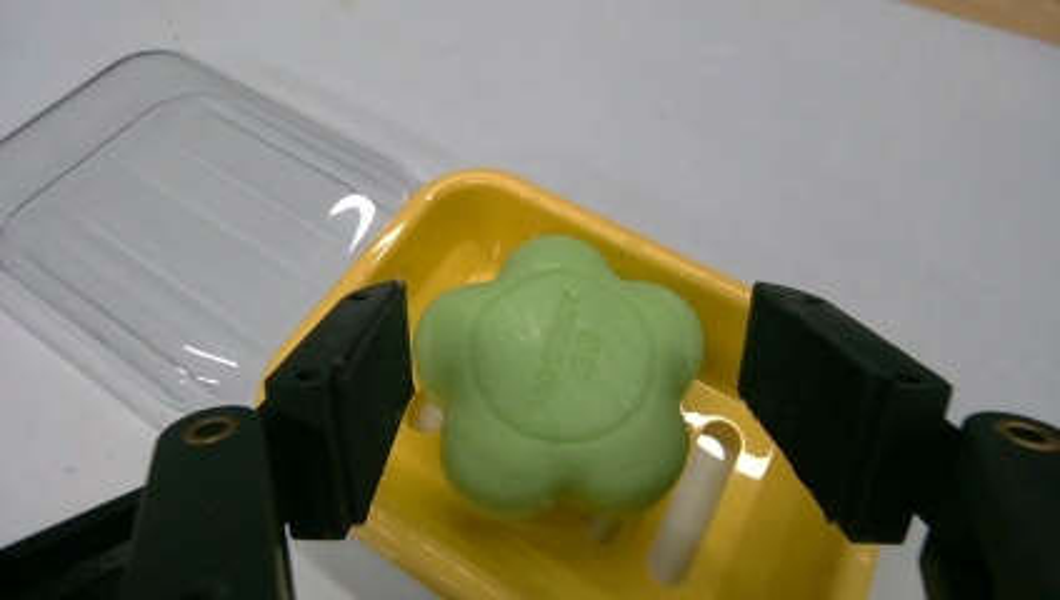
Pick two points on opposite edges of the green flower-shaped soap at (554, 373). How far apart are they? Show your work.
Actual span ≈ 6.0 cm
Edge pixels: (525, 513), (583, 241)
Span in pixels = √((583 - 525)² + (513 - 241)²) = 278 px
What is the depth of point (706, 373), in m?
0.15
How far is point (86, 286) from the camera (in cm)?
17.2
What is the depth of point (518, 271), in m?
0.12
